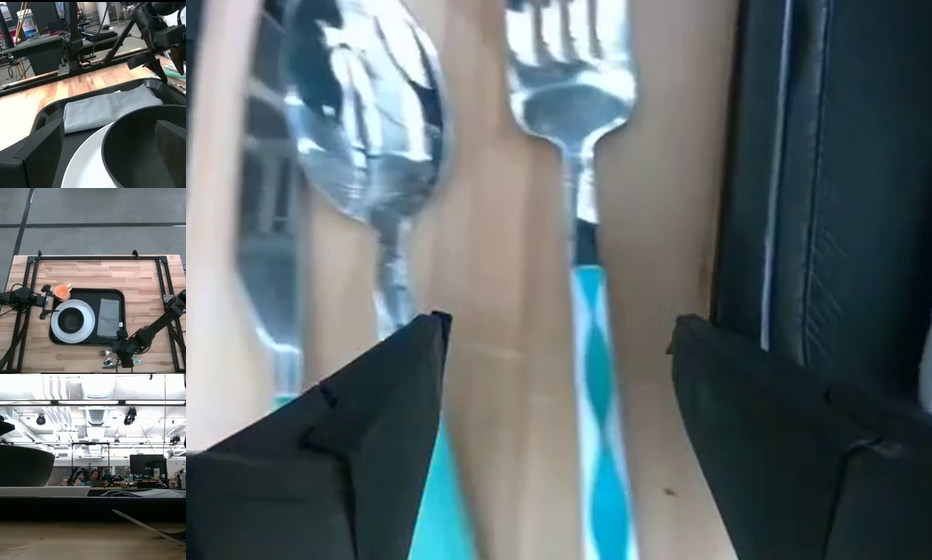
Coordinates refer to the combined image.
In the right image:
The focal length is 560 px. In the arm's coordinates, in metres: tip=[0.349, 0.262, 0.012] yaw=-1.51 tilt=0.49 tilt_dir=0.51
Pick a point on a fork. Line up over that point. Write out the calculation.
Fork: pixel (577, 200)
Going straight down, the gripper lands at: (582, 340)
Offset right in the picture ~ -0.001 m
Offset up in the picture ~ 0.032 m
Picture right, in the arm's axes = (cos(yaw), sin(yaw)) = (cos(-1.51), sin(-1.51)) = (0.061, -0.998)
Picture up, in the arm's axes = (-sin(yaw), cos(yaw)) = (0.998, 0.061)
Move = offset right * picture right + offset up * picture up = -0.001 * (0.061, -0.998) + 0.032 * (0.998, 0.061) = (0.032, 0.003) m
Target = tip + move = (0.349, 0.262) + (0.032, 0.003) = (0.381, 0.265) m
Distance to move = sqrt(0.032**2 + 0.003**2) = 0.032 m
Already lined up (within 0.02 m)? 0.032 >= 0.02, so no
